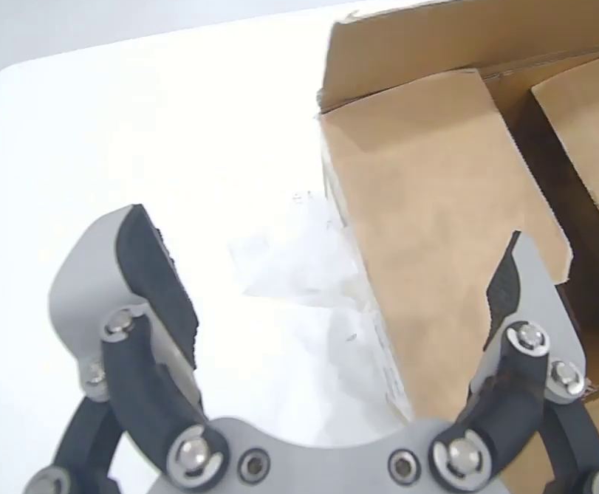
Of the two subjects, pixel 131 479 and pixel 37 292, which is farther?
pixel 37 292

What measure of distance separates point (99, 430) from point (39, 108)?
535 mm

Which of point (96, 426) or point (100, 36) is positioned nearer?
point (96, 426)

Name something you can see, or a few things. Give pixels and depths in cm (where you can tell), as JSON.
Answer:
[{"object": "crumpled clear plastic sheet", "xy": [292, 258]}, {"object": "desk", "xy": [94, 120], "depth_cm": 45.4}]

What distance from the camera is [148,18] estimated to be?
4.193 feet

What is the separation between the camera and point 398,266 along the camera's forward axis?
0.218 meters

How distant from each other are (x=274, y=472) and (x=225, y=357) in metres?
0.333

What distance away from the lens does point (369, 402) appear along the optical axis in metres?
0.357

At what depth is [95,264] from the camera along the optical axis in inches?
3.47

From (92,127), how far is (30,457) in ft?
1.219

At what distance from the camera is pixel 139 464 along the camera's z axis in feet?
1.181

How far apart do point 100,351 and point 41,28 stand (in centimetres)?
175.6

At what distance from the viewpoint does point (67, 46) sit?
1.270m

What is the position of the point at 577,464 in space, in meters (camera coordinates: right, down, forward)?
(0.057, 0.045, 0.068)

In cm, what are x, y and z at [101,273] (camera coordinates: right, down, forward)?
(-4.6, 0.6, 8.6)

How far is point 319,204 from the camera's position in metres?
0.406

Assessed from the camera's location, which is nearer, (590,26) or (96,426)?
(96,426)

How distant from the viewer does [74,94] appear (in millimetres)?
465
